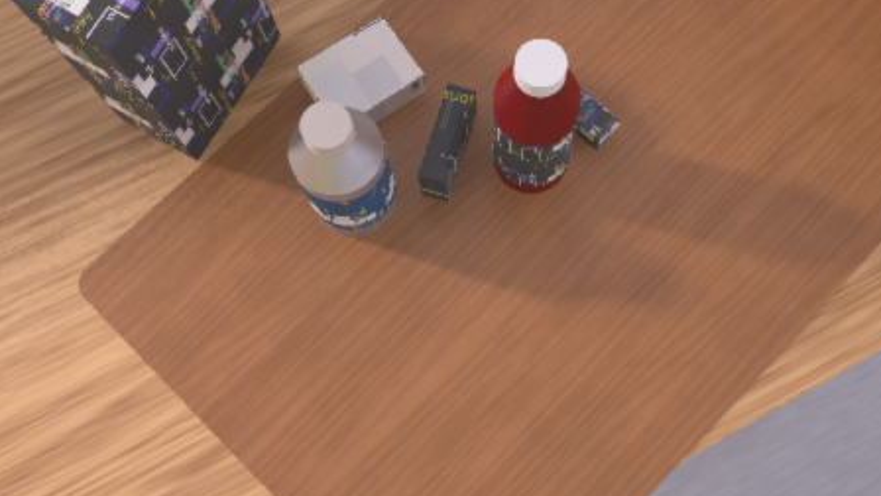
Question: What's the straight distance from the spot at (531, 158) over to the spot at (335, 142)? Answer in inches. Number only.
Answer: 5.1

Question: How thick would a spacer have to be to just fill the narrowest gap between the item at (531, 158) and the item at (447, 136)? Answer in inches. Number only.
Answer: 0.8

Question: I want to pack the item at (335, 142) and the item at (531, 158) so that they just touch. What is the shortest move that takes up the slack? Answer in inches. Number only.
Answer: 2.8

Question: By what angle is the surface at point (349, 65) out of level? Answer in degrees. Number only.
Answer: 0

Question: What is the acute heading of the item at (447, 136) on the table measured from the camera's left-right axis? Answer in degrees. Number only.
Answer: 73

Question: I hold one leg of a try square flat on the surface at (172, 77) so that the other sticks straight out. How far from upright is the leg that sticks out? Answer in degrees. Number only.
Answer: 90

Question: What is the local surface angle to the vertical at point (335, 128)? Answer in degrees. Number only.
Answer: 89

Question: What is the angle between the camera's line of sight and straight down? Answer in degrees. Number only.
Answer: 17

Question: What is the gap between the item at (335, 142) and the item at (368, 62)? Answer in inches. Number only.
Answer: 0.5

